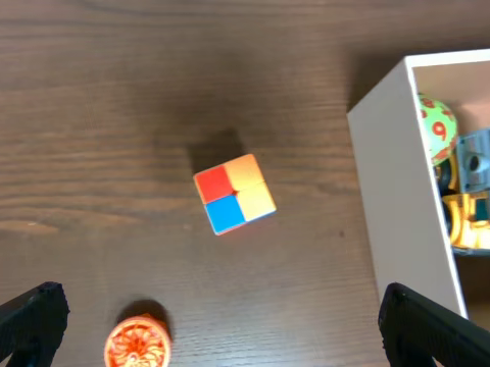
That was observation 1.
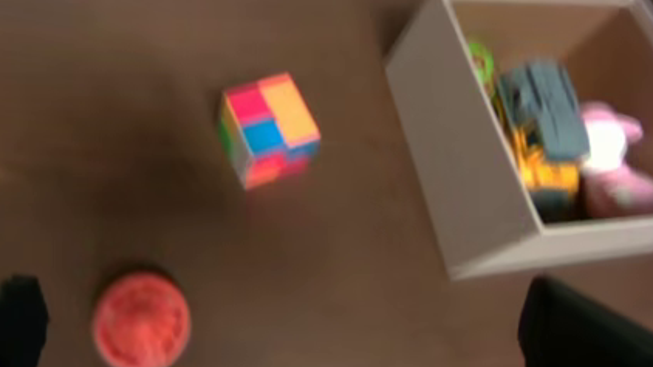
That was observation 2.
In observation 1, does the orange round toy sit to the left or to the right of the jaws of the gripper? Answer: left
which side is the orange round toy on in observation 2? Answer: left
